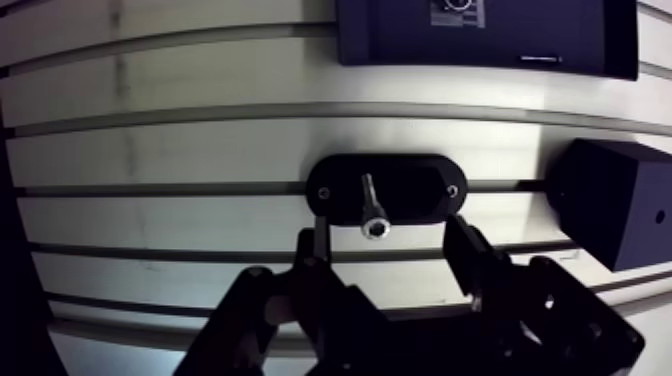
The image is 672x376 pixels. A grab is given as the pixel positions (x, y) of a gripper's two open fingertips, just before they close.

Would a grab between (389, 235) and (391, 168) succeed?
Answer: Yes

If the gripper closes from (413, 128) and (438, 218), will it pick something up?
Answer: No

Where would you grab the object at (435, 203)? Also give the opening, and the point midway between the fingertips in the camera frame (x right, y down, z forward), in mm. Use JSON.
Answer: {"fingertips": [[383, 161], [387, 240]], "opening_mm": 49, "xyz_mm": [38, 6, 222]}

